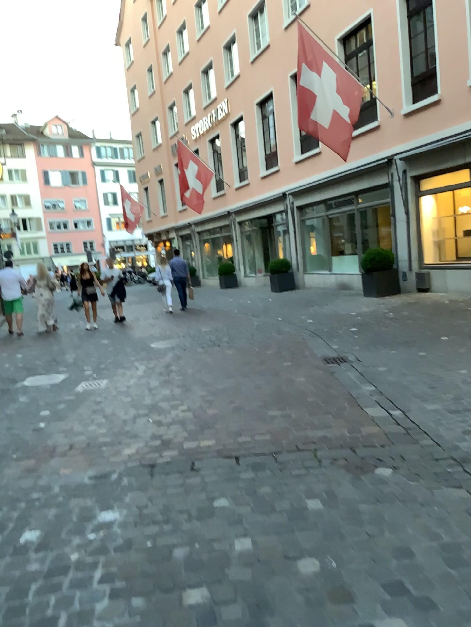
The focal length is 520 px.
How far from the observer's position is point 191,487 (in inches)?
116

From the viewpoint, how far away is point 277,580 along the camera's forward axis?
201cm

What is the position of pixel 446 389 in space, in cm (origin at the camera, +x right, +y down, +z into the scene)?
(177, 69, 436)

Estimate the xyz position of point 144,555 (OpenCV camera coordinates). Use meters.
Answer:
(-0.39, 1.09, 2.27)

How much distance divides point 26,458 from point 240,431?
154 centimetres

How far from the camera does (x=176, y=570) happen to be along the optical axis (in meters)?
2.14

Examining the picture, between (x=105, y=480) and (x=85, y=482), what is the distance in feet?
0.38

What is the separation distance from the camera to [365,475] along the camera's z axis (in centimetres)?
292

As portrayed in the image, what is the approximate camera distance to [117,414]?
4625 mm

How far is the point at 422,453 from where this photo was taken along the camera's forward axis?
3176mm

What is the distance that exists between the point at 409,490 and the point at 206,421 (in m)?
1.83

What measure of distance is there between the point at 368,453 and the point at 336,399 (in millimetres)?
1184

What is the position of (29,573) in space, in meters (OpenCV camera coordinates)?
(-0.88, 1.14, 2.24)

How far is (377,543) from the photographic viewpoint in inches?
87.4

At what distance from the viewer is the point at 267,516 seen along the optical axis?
8.27 feet

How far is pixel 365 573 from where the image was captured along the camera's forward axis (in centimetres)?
202
